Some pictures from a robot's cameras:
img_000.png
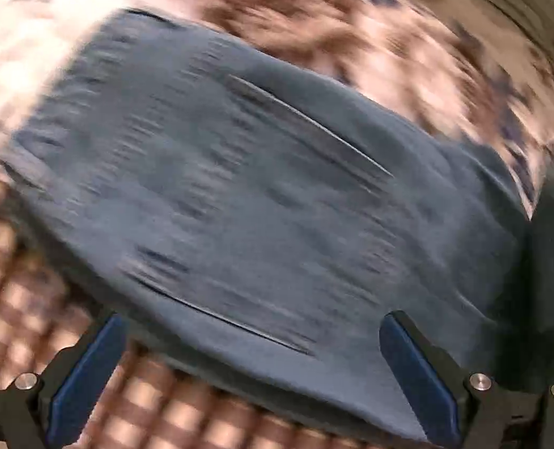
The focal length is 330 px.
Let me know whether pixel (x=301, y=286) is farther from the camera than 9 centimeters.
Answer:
Yes.
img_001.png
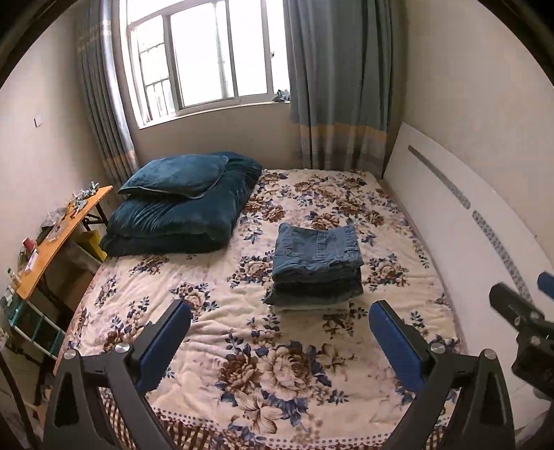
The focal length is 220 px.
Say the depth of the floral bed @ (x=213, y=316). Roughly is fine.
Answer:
~60 centimeters.
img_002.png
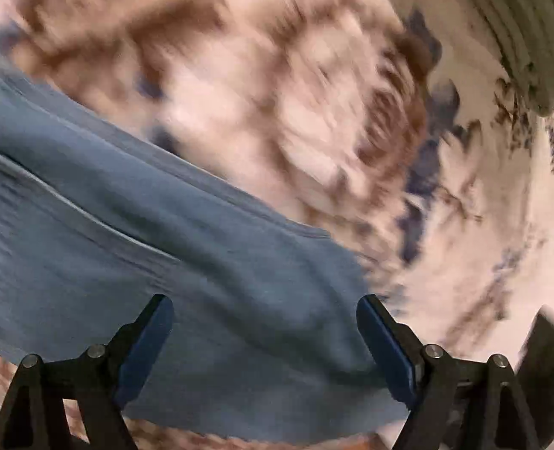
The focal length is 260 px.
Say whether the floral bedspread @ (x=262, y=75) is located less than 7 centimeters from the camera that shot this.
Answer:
No.
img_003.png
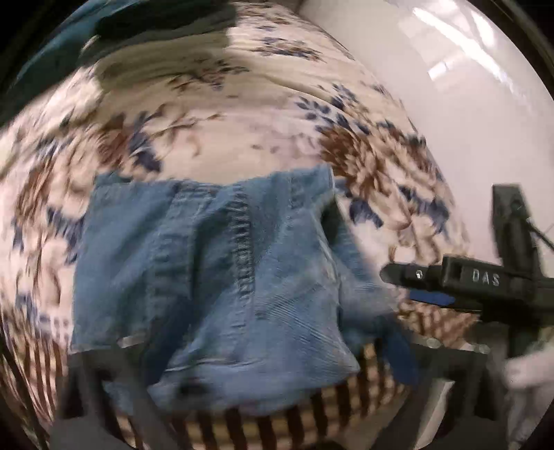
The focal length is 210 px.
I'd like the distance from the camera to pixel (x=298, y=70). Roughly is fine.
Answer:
~34 centimeters.
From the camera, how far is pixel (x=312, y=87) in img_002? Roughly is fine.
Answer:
~15 centimeters.
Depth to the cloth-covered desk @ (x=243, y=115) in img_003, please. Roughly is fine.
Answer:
~26 centimeters.
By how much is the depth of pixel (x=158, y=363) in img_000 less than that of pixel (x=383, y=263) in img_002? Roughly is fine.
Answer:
6 centimeters.
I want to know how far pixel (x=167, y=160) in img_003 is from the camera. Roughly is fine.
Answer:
~21 centimeters.
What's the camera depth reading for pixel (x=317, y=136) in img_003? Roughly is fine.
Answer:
~28 centimeters.
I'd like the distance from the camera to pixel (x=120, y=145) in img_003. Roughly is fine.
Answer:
~21 centimeters.
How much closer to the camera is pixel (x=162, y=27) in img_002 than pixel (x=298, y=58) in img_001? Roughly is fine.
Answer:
84 centimeters.
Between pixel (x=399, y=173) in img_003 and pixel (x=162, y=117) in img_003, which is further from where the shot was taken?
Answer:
Pixel (x=399, y=173) in img_003.
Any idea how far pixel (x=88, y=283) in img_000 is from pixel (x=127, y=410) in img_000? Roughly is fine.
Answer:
~8 centimeters.
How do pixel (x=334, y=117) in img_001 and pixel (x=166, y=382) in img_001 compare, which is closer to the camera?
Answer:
Pixel (x=166, y=382) in img_001.
